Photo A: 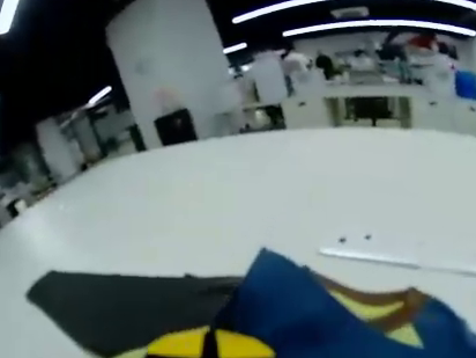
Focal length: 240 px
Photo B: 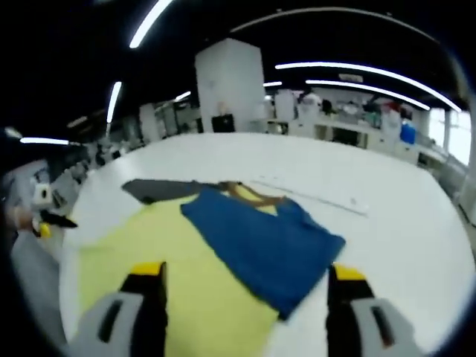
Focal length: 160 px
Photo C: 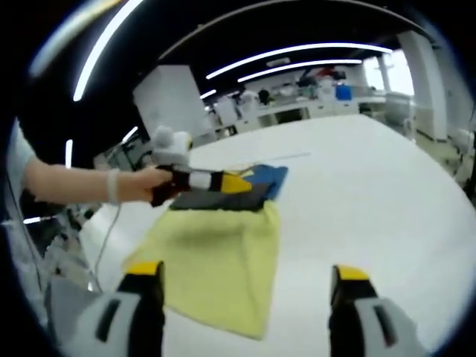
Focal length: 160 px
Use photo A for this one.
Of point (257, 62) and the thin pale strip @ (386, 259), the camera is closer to the thin pale strip @ (386, 259).
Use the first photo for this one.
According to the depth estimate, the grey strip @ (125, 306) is 246 mm from the camera.
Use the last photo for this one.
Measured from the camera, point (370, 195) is 225 mm away.
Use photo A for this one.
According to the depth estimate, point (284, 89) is 2151 mm from the camera.
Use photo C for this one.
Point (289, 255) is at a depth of 201 mm.
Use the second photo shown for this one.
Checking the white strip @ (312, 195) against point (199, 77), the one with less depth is the white strip @ (312, 195).
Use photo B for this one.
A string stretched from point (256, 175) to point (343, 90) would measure 6328 mm.
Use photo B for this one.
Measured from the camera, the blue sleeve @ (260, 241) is 217 mm away.
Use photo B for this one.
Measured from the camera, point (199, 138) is 1205 mm away.
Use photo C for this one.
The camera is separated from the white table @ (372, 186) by 241 mm.
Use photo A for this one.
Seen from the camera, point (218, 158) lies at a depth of 768 mm.
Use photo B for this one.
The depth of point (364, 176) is 380 mm.
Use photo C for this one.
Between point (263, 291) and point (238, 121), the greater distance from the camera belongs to point (238, 121).
